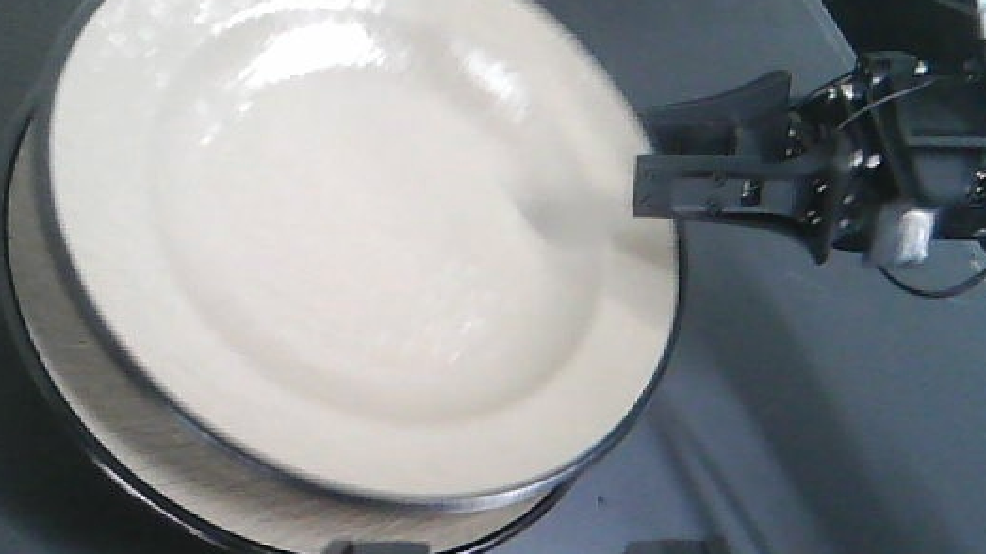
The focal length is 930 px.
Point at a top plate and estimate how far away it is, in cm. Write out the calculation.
Location: (334, 215)
Opposite edges: (57, 226), (672, 226)
Apparent size = 672 - 57 = 615 px
Real size ≈ 21.9 cm
Depth = focal length * real size / apparent size = 930 * 21.9 / 615 = 33.1 cm
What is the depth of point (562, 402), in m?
0.338
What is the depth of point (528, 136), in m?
0.374
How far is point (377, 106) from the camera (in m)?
0.357
